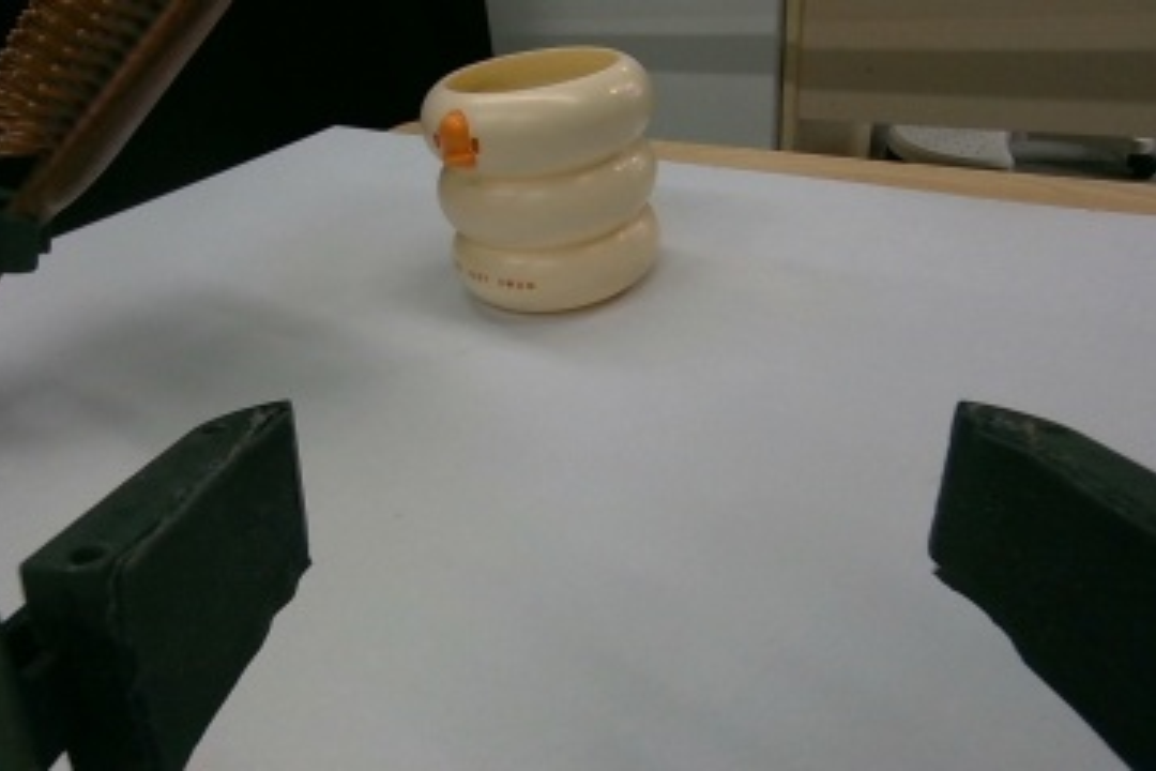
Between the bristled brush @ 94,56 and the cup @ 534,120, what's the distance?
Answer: About 0.159 metres, straight-line.
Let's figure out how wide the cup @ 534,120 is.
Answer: My estimate is 0.096 metres.
